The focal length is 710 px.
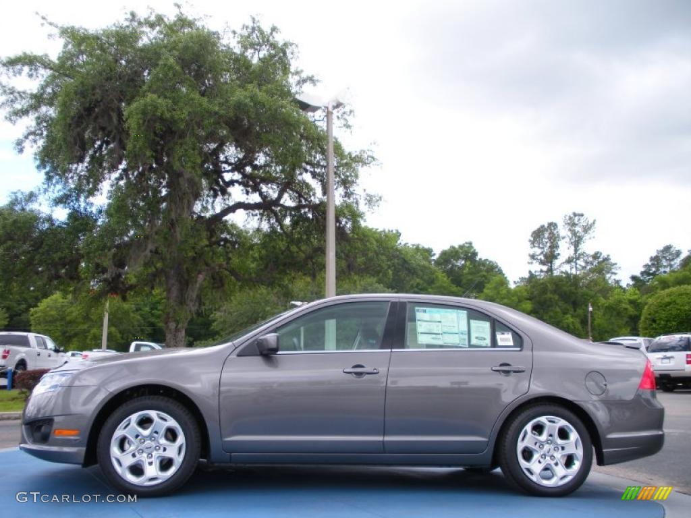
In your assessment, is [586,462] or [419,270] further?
[419,270]

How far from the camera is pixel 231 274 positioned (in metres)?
24.0

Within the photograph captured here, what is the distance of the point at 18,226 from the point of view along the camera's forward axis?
755 inches

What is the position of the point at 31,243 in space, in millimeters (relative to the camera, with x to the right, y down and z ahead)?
(-8716, -421, 19688)

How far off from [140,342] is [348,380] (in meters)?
24.2

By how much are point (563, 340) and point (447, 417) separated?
118 cm

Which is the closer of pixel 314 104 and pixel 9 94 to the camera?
pixel 314 104

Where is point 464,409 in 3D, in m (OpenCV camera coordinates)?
(0.90, 1.14, 5.37)

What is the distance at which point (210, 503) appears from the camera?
16.5 feet

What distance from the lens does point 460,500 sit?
5.34 meters

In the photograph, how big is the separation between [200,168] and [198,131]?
97 cm

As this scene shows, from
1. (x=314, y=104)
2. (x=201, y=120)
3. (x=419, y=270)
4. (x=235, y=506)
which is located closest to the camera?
(x=235, y=506)

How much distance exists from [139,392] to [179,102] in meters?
13.5

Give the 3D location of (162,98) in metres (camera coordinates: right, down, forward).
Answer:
(-4.47, -3.91, 17.30)

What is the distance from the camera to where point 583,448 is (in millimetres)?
5398

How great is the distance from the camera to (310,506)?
16.4ft

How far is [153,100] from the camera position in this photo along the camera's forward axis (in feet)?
56.1

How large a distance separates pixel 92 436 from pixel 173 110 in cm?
1341

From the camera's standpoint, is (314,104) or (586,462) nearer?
(586,462)

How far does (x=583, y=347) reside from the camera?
5.69 meters

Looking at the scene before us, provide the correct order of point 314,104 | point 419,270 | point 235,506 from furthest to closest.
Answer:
point 419,270, point 314,104, point 235,506

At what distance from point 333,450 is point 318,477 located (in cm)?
99

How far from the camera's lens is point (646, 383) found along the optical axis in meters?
5.61
